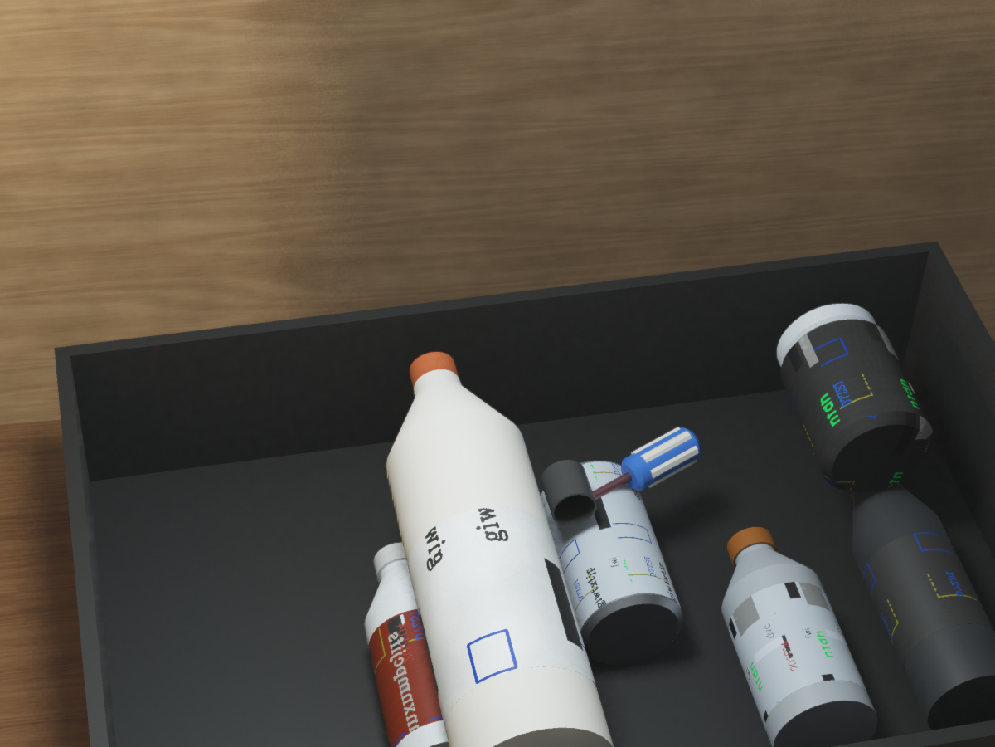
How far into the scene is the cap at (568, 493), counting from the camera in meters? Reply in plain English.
Maybe 1.28 metres.
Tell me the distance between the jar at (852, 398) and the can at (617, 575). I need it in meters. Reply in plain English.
Around 0.19 metres.
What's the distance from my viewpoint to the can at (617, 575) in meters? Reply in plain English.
Somewhere near 1.28 metres.
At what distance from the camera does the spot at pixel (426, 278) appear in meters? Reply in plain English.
Close to 1.85 metres.
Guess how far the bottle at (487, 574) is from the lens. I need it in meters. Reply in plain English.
Around 1.18 metres.
